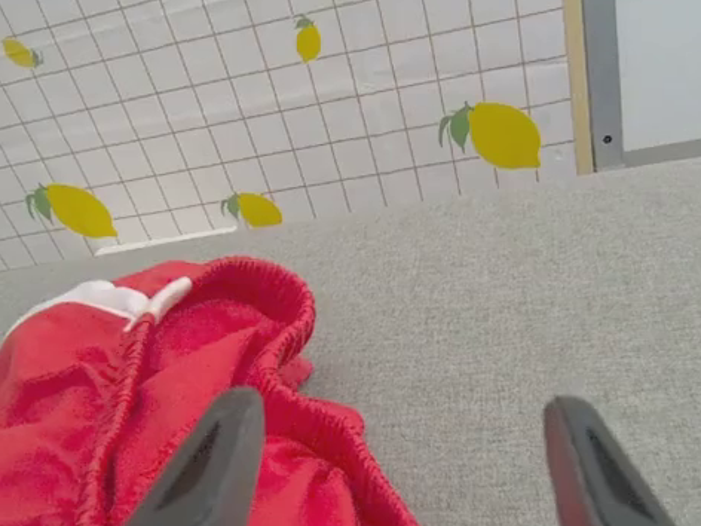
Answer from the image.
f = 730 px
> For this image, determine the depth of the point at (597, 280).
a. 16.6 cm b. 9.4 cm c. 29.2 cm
c
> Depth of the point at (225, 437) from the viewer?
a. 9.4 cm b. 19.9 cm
a
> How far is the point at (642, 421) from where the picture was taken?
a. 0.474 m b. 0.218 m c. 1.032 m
b
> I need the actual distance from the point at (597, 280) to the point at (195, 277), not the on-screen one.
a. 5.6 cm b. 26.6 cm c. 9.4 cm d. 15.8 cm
d
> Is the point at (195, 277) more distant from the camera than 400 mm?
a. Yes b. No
b
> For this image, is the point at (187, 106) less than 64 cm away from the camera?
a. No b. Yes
a
